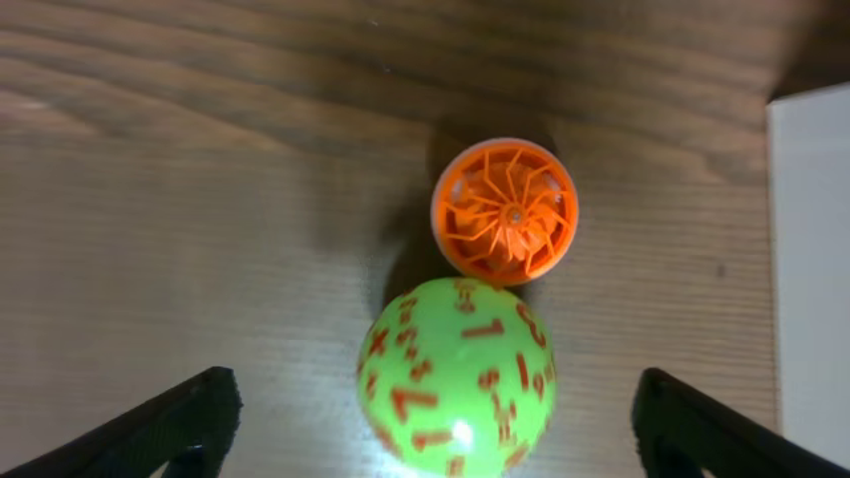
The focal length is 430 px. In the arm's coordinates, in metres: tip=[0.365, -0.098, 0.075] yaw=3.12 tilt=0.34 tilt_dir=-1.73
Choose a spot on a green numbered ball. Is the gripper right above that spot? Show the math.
Green numbered ball: pixel (456, 364)
Going straight down, the gripper lands at: (419, 351)
Gap right in the image ~ 0.010 m
Gap up in the image ~ -0.003 m
Image right, in the arm's axes = (cos(yaw), sin(yaw)) = (cos(3.12), sin(3.12)) = (-1.000, 0.022)
Image up, in the arm's axes = (-sin(yaw), cos(yaw)) = (-0.022, -1.000)
Move = gap right * image right + gap up * image up = 0.010 * (-1.000, 0.022) + (-0.003) * (-0.022, -1.000) = (-0.010, 0.003) m
Target = tip + move = (0.365, -0.098) + (-0.010, 0.003) = (0.355, -0.095) m
Length of the move = sqrt((-0.010)**2 + 0.003**2) = 0.010 m
Lined up (within 0.02 m)? 0.010 < 0.02, so yes
